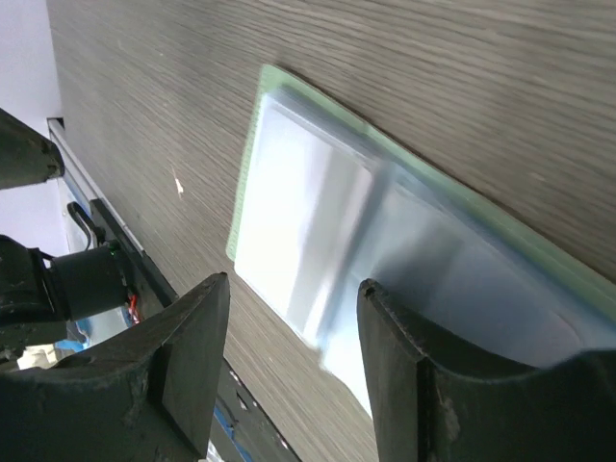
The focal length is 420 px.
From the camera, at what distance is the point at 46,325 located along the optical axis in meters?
0.332

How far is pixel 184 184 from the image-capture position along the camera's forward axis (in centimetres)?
27.4

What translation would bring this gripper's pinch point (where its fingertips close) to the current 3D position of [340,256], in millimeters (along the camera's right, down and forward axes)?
(18, -11, 5)

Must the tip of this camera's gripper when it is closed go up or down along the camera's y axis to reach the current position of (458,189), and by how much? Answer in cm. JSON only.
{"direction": "up", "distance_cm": 3.2}

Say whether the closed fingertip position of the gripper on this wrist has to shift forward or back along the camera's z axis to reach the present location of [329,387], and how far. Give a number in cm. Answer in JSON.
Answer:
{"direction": "forward", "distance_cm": 5.1}

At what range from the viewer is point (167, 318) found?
101mm

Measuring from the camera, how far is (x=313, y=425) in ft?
0.724

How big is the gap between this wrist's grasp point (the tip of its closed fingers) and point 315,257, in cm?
2.0

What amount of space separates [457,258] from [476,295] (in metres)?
0.012

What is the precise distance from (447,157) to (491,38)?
3.3 cm

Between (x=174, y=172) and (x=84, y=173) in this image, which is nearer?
(x=174, y=172)

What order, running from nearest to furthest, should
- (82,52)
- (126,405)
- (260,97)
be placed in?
(126,405) → (260,97) → (82,52)

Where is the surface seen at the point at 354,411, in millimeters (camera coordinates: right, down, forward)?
(21, 83, 190)

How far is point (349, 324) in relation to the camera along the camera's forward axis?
0.159 meters

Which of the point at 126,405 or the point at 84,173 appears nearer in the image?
the point at 126,405

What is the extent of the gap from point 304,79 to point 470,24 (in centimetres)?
6.9

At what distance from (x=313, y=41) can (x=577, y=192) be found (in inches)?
4.07

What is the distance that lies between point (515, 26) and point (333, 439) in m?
0.192

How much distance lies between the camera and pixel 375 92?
139 millimetres

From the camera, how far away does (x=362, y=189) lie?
0.454 ft

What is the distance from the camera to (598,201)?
0.098 m

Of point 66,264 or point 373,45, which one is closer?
point 373,45

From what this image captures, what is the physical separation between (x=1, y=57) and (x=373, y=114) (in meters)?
0.543

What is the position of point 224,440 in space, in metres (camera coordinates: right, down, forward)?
(-0.065, 0.164, 0.321)

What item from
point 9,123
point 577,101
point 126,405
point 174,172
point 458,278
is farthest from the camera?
point 174,172

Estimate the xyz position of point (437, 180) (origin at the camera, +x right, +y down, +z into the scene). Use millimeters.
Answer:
(40, -15, 128)

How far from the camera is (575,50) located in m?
0.094
